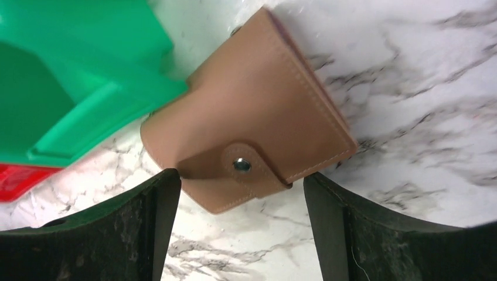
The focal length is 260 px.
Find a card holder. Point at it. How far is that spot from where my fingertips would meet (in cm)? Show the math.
Where the fingertips would meet: at (241, 174), depth ~ 14.9 cm
Card holder: at (258, 111), depth ~ 11.5 cm
Forward = object depth - fingertip depth = 11.5 - 14.9 = -3.4 cm
Right of the fingertips ~ 0.9 cm
Down from the fingertips ~ -3.3 cm
Straight-line distance = sqrt(forward**2 + right**2 + down**2) = sqrt((-3.4)**2 + 0.9**2 + (-3.3)**2) = 4.8 cm
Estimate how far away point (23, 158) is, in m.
0.15
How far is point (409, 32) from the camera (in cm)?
10.2
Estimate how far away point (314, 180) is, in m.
0.12
